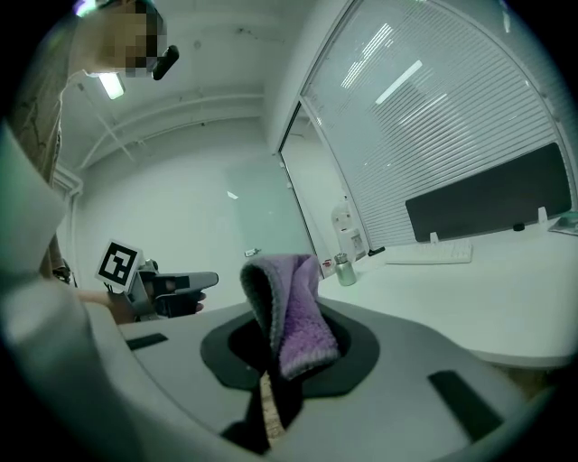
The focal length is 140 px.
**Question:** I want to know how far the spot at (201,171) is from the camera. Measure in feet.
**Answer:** 5.9

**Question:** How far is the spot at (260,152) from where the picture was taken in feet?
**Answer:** 7.0

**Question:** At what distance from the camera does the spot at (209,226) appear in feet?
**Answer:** 5.6

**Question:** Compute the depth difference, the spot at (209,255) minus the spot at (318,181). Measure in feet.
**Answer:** -3.0

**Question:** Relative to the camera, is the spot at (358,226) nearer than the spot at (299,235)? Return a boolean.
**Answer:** true

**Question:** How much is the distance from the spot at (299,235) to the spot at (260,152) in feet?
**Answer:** 5.1

